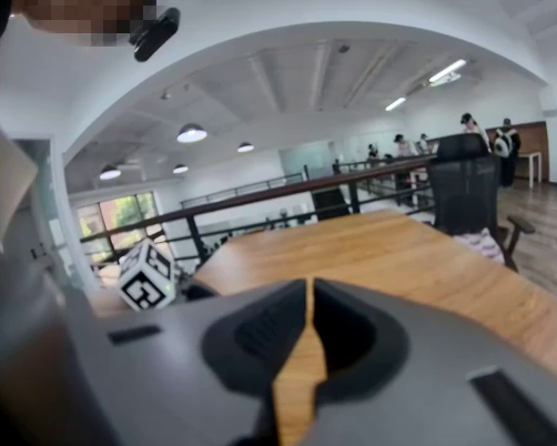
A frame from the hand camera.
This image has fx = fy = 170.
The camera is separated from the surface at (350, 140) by 527.2 cm.
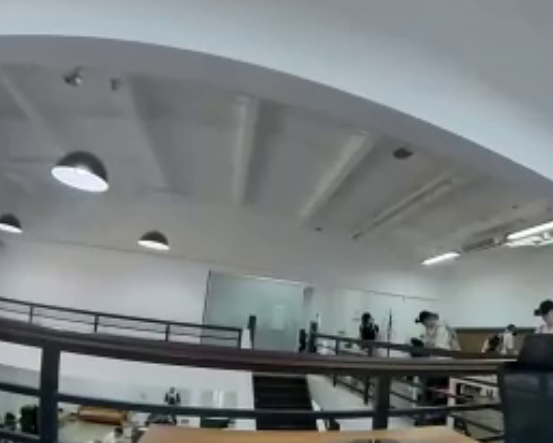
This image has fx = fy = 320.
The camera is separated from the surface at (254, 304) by 624.4 cm.
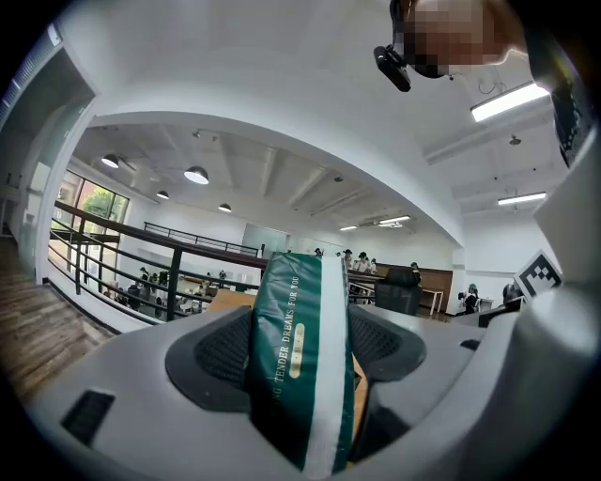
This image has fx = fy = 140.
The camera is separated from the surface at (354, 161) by 140.0 cm.
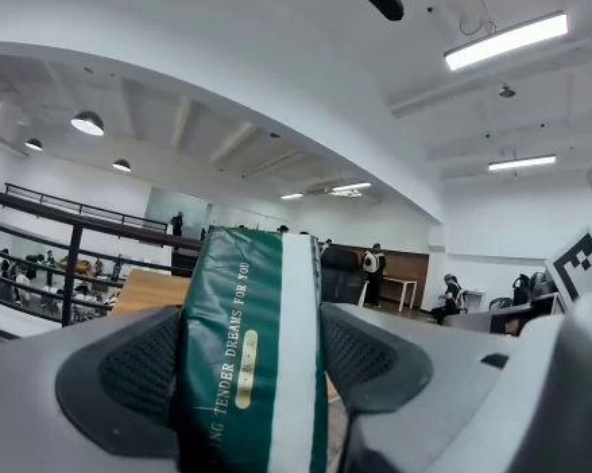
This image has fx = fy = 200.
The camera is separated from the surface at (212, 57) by 120.4 cm.
